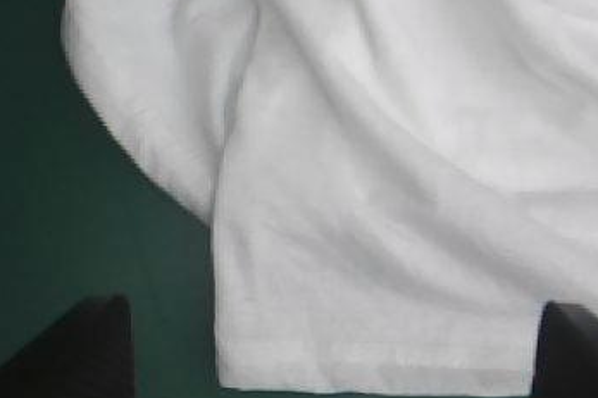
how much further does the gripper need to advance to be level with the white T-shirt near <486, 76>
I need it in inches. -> 9.3
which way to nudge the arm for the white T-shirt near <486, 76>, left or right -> right
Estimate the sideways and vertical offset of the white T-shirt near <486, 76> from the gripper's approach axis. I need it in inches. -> 2.5 right / 1.1 down
